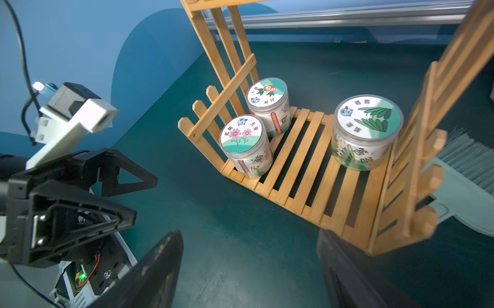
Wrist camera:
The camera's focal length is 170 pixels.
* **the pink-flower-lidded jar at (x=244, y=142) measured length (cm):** 11.5
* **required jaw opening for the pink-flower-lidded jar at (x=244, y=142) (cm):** 7.8
